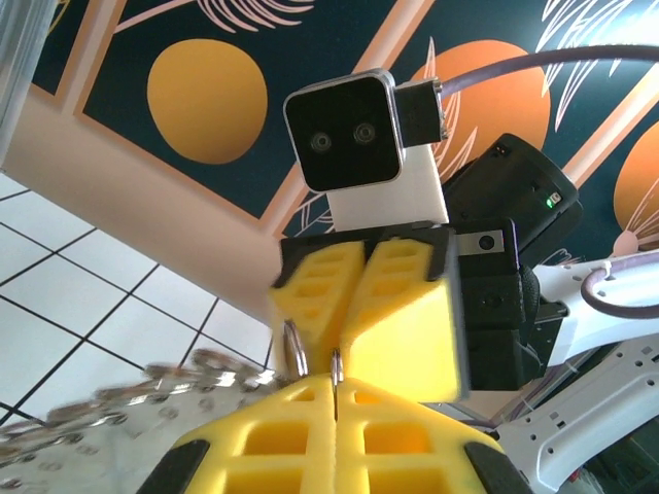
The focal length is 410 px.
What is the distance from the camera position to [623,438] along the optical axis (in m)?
0.378

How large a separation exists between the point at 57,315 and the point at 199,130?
32.7 centimetres

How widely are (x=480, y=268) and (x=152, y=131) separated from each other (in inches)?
23.13

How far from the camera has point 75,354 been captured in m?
0.403

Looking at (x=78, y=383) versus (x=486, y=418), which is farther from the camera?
(x=486, y=418)

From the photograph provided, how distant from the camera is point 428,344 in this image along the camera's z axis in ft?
0.350

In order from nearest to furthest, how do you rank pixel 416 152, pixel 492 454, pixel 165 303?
1. pixel 492 454
2. pixel 416 152
3. pixel 165 303

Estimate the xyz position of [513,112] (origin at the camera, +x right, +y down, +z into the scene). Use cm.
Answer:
(27.4, -20.2, 59.8)

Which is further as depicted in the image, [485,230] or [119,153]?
[119,153]

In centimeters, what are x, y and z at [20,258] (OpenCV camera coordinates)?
(-34.8, 1.1, 45.6)

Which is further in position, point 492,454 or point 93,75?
point 93,75

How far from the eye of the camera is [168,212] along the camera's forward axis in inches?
25.88

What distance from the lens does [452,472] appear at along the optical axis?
0.188 ft

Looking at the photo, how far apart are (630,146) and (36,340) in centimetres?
81.3

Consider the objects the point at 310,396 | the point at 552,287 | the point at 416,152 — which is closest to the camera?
the point at 310,396

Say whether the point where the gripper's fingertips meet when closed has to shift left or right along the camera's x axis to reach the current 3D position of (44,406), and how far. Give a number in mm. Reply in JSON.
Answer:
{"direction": "left", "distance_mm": 244}

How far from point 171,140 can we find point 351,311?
23.56 inches

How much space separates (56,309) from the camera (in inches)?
16.99

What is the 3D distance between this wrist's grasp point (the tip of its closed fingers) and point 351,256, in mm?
58

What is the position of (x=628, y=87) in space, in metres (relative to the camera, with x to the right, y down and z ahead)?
(0.434, -0.233, 0.581)

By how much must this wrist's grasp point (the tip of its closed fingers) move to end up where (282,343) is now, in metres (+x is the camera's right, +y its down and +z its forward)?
(-0.014, -0.008, 0.019)

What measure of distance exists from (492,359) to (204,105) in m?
0.570

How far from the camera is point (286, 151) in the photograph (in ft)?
2.054

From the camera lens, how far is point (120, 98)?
59.9 cm

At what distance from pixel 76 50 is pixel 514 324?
67.7 centimetres

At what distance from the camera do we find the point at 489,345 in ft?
0.519

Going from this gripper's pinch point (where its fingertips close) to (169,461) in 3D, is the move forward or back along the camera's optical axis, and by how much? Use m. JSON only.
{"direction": "back", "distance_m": 0.035}
